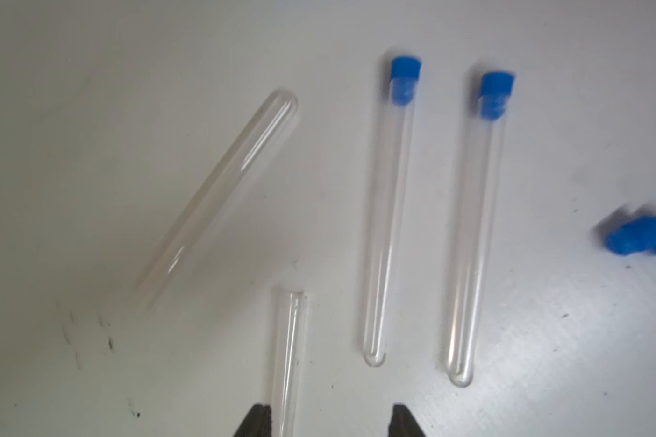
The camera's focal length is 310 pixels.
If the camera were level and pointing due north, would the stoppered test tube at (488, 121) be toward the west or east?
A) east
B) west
A) east
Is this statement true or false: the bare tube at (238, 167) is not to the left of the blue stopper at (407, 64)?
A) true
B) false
B) false
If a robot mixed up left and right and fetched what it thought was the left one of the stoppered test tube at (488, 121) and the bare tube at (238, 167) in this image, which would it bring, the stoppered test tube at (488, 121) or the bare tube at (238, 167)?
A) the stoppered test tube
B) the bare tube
A) the stoppered test tube
